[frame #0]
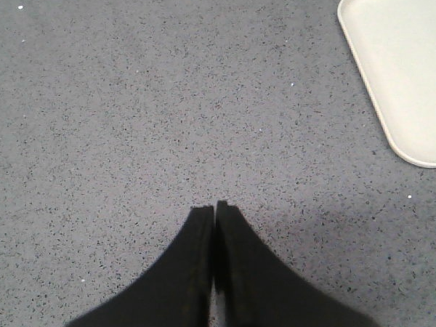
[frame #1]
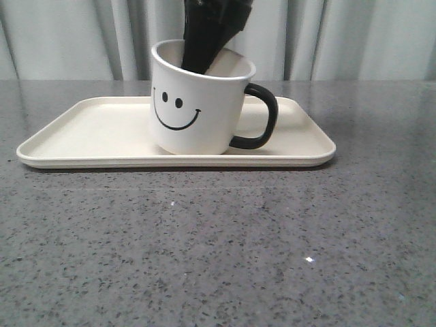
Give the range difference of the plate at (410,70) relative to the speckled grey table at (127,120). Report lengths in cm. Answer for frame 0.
-5.7 cm
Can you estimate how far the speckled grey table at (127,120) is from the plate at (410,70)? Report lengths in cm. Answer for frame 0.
30.0 cm
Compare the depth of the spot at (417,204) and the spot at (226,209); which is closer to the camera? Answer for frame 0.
the spot at (226,209)
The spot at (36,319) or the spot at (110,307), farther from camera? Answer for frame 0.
the spot at (36,319)
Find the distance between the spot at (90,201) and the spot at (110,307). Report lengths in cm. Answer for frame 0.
32.9 cm
